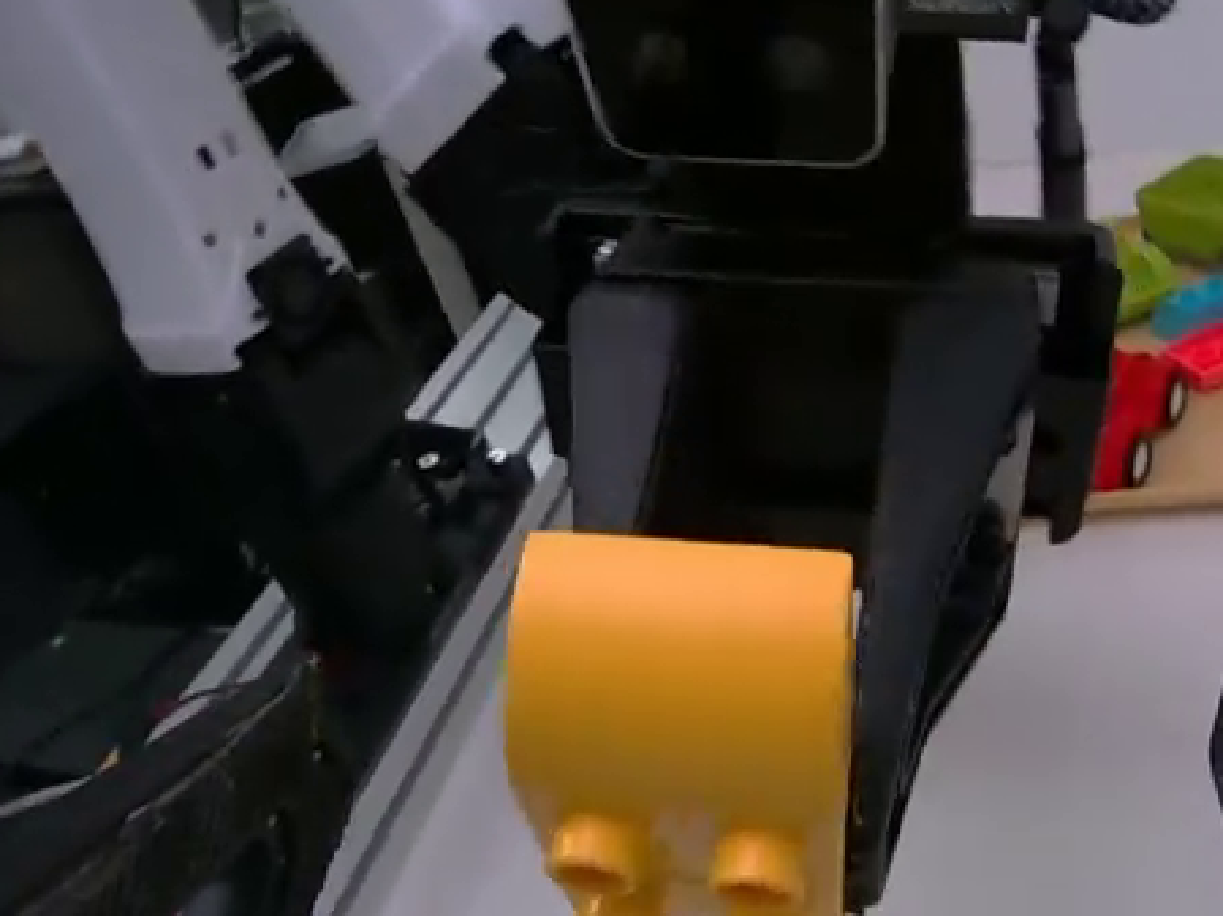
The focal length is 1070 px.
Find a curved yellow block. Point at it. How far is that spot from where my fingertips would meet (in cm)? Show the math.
Where the fingertips would meet: pixel (780, 716), depth: about 9.5 cm
Curved yellow block: pixel (680, 672), depth: about 9.5 cm
Forward = object depth - fingertip depth = 9.5 - 9.5 = 0.0 cm
Right of the fingertips: about -0.9 cm
Down from the fingertips: about -0.4 cm
Straight-line distance = sqrt(forward^2 + right^2 + down^2) = sqrt(0.0^2 + (-0.9)^2 + (-0.4)^2) = 1.0 cm
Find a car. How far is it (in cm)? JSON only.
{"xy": [1145, 387], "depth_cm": 49.6}
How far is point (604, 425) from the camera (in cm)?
15.4
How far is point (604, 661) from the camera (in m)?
0.096
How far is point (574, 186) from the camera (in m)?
0.259
